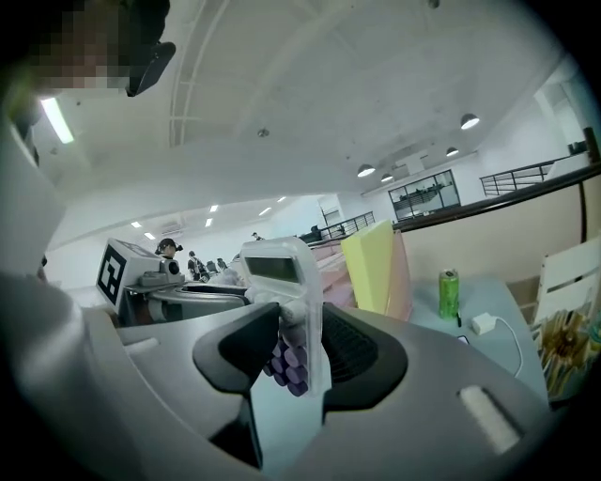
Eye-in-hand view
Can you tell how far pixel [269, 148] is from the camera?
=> About 3067mm.
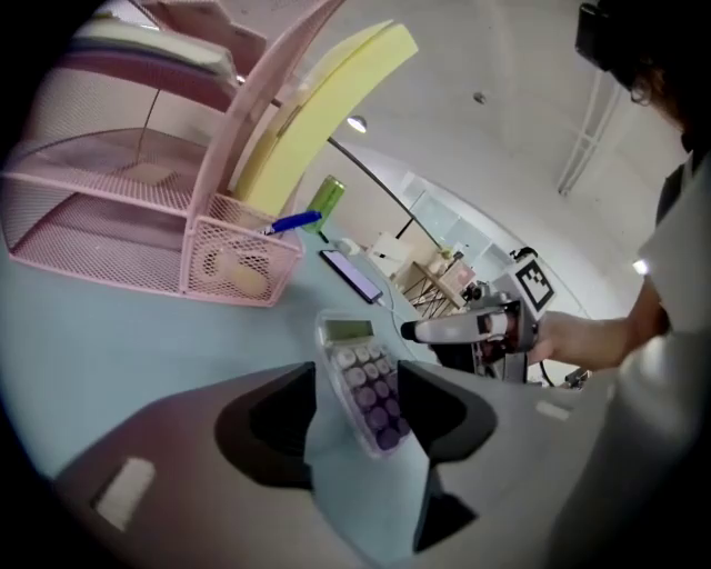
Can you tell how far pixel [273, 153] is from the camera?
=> About 121mm.
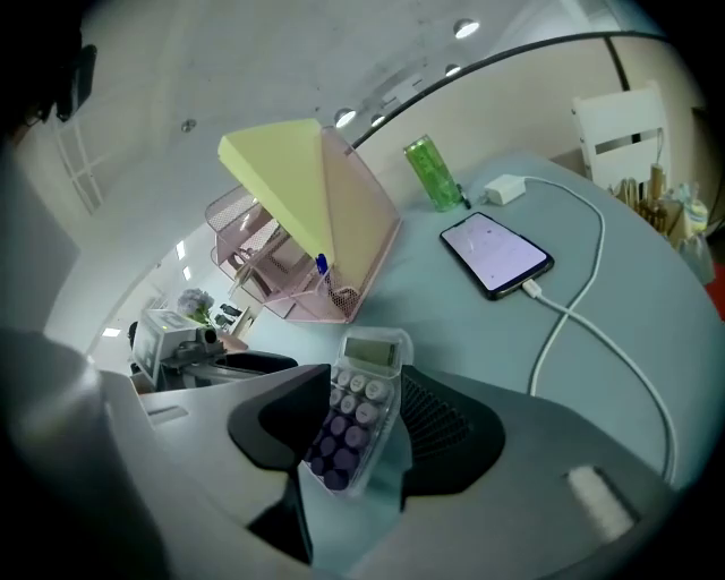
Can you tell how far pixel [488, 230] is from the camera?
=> About 188mm.
